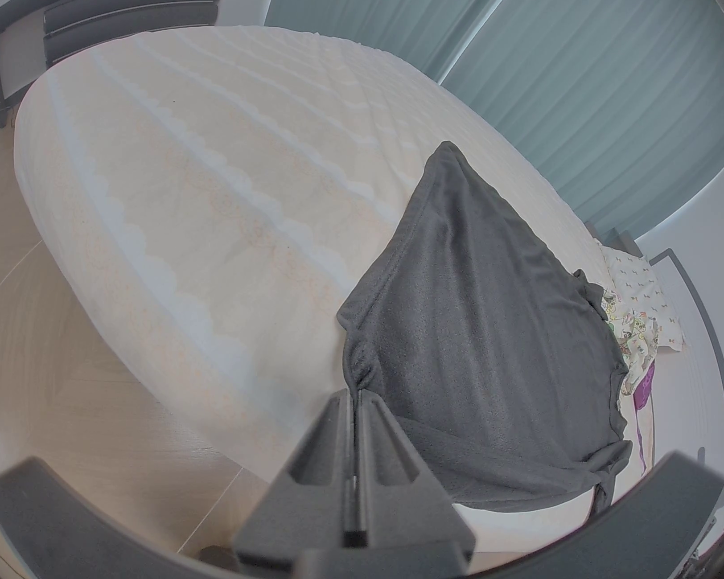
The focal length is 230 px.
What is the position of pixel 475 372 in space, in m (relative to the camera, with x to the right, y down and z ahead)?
(0.077, 0.057, 0.144)

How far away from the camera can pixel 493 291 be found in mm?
192

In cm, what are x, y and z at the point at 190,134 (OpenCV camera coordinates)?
(-13.4, -12.0, 13.0)

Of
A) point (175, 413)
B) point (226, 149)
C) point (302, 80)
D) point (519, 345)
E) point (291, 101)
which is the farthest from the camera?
point (302, 80)

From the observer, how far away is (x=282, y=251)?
0.128 meters

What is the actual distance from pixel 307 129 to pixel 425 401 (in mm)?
250

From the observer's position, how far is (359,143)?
0.718 feet

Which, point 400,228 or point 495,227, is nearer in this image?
point 400,228

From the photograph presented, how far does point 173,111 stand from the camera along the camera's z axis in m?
0.130

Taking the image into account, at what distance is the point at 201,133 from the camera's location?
0.135m

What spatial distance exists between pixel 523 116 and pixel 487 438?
1706mm

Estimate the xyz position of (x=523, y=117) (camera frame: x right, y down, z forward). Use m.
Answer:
(1.002, -1.029, 1.019)

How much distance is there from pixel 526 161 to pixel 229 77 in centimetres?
126.5

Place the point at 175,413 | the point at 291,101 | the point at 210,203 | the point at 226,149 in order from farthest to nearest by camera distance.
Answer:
the point at 291,101, the point at 226,149, the point at 210,203, the point at 175,413

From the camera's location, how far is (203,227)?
11.1 cm

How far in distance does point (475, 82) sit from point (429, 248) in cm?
160.1

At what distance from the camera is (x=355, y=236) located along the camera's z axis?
0.519ft

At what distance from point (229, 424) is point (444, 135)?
20.38 inches

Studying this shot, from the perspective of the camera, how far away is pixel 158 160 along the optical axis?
0.110m

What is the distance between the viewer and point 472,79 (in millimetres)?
992

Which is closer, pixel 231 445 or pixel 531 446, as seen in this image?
pixel 231 445

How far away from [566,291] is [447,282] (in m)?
0.265

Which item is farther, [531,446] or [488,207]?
[488,207]
